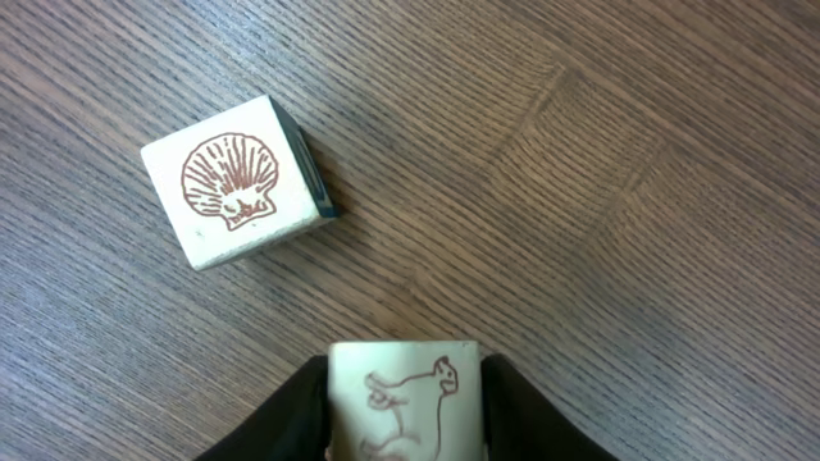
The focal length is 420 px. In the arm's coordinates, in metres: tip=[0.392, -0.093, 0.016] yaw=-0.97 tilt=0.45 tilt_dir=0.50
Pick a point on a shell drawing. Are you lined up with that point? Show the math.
Shell drawing: pixel (232, 165)
Where the gripper would land: (406, 378)
Offset right in the picture: about -0.038 m
Offset up in the picture: about 0.048 m
Picture right, in the arm's axes = (cos(yaw), sin(yaw)) = (cos(-0.97), sin(-0.97)) = (0.565, -0.825)
Picture up, in the arm's axes = (-sin(yaw), cos(yaw)) = (0.825, 0.565)
Move = offset right * picture right + offset up * picture up = -0.038 * (0.565, -0.825) + 0.048 * (0.825, 0.565) = (0.018, 0.058) m
New position = tip + move = (0.392, -0.093) + (0.018, 0.058) = (0.410, -0.035) m
Length of the move = sqrt(0.018^2 + 0.058^2) = 0.061 m
Lined up (within 0.02 m)? 0.061 >= 0.02, so no
